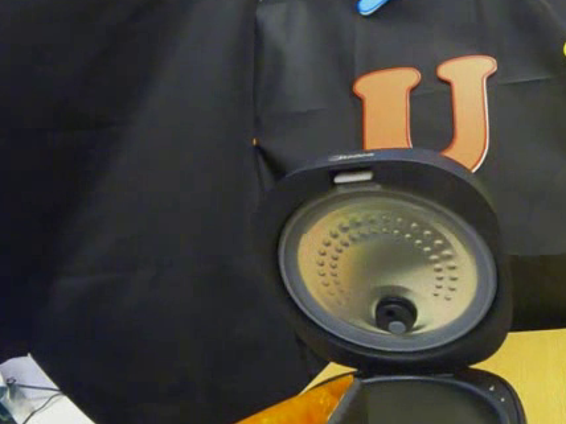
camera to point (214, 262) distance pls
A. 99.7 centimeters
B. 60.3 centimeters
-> A. 99.7 centimeters
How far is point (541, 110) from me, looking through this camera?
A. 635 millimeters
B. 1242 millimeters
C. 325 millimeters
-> A. 635 millimeters
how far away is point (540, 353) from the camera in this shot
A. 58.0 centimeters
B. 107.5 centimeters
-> A. 58.0 centimeters
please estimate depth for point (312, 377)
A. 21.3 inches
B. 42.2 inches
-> B. 42.2 inches
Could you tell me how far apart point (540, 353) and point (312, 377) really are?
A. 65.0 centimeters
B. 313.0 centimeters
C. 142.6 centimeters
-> A. 65.0 centimeters
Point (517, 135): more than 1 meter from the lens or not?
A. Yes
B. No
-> B. No
